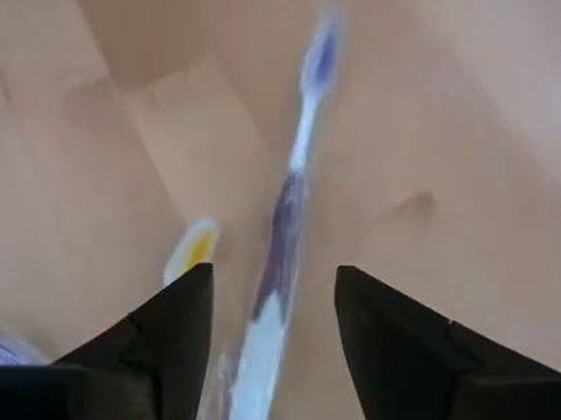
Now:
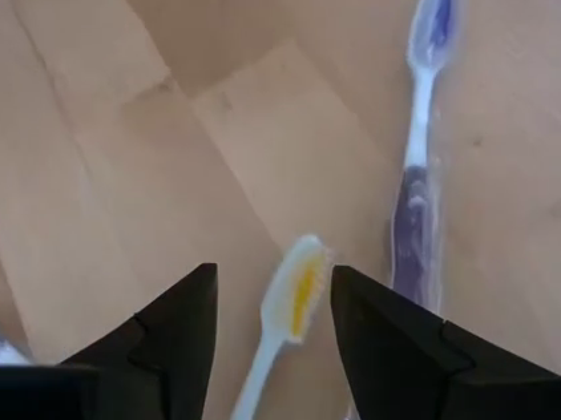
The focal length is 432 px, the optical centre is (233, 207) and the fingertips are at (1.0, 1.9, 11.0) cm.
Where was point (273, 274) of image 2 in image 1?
[175, 247]
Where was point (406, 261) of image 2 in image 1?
[278, 243]
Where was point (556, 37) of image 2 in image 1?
[408, 82]
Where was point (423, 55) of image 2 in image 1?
[310, 85]
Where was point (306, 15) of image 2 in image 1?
[225, 36]
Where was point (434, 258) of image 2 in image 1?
[298, 242]
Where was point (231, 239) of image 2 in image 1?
[146, 216]
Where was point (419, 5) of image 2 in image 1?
[311, 45]
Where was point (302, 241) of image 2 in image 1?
[201, 222]
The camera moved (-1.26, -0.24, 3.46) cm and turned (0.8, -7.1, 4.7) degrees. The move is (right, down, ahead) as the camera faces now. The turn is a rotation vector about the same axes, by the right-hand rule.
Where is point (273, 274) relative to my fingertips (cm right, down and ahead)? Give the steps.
Same point in image 1: (175, 247)
Lens distortion: small
Without the rotation = (175, 247) rotated by (-0.8, 7.1, -4.7) degrees = (232, 255)
Shift in x = 232 - 273 = -41 px
Pixels from centre = 232 - 233 = -1 px
Depth = (focal length · move right - pixels from centre · move ahead) / shift = (432 · (-1.26) - (-1) · 3.46) / (-41) = (-544.32 - (-3.46)) / (-41) = -540.86 / (-41) = 13.2 cm
Right of the camera = (x - centre x) · depth / focal length = (273 - 233) · 13.2 / 432 = 1.2 cm
Down from the camera = (y - centre y) · depth / focal length = (274 - 207) · 13.2 / 432 = 2.0 cm
Offset = (right, down, depth) - fingertips = (1.2, 2.0, 13.2) - (1.0, 1.9, 11.0) = (0.2, 0.1, 2.2) cm
Between the fingers? no
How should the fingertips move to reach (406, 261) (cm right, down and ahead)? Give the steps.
Same point in image 1: (278, 243)
Lens distortion: small
Without the rotation = (278, 243) rotated by (-0.8, 7.1, -4.7) degrees = (336, 244)
Shift in x = 336 - 406 = -70 px
Pixels from centre = 336 - 233 = 103 px
Depth = (focal length · move right - pixels from centre · move ahead) / shift = (432 · (-1.26) - 103 · 3.46) / (-70) = (-544.32 - 356.38) / (-70) = -900.7 / (-70) = 12.9 cm
Right of the camera = (x - centre x) · depth / focal length = (406 - 233) · 12.9 / 432 = 5.2 cm
Down from the camera = (y - centre y) · depth / focal length = (261 - 207) · 12.9 / 432 = 1.6 cm
Offset = (right, down, depth) - fingertips = (5.2, 1.6, 12.9) - (1.0, 1.9, 11.0) = (4.2, -0.3, 1.9) cm
Between the fingers? no
